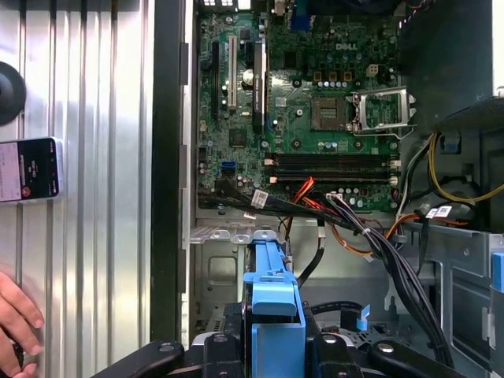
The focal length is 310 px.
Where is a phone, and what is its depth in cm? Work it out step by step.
Position in the image: (30, 161)
Opposite edges: (31, 139), (31, 200)
Size in pixels = 200 − 139 = 61 px
Actual size ≈ 7.6 cm
Depth = focal length × actual size ÷ size in pixels = 310 × 7.6 ÷ 61 = 38.6 cm
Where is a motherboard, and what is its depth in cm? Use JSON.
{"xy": [280, 86], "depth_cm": 38.2}
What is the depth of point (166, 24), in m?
0.221
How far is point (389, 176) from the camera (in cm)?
36.7
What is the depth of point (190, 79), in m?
0.231
